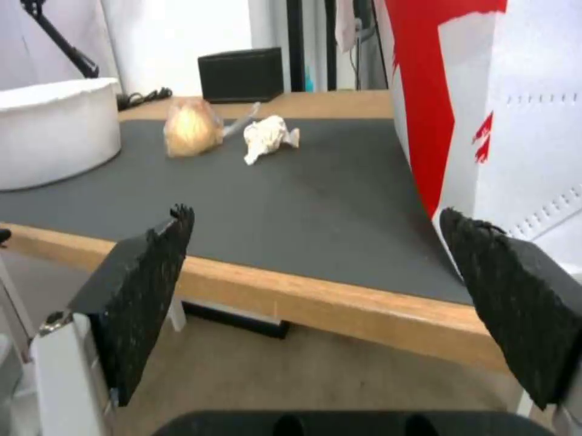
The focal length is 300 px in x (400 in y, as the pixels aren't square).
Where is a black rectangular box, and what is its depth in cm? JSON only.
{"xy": [245, 76], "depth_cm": 76.8}
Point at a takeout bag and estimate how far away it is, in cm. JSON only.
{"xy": [484, 73], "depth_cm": 17.8}
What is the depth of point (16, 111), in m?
0.377
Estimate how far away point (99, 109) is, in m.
0.456
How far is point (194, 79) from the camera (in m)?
0.966
